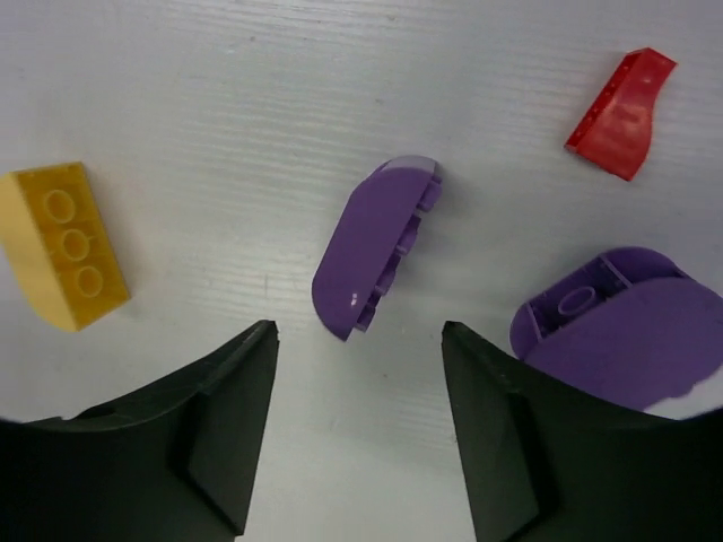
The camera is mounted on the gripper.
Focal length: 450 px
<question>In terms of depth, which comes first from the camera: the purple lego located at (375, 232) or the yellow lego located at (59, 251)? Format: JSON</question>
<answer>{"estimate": "purple lego"}</answer>
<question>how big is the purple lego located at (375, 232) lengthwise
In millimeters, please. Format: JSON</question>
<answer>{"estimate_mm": 65}</answer>
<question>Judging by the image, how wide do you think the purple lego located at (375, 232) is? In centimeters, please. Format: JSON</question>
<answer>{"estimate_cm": 2.4}</answer>
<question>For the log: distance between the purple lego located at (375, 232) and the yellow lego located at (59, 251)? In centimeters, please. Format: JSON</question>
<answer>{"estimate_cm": 12.5}</answer>
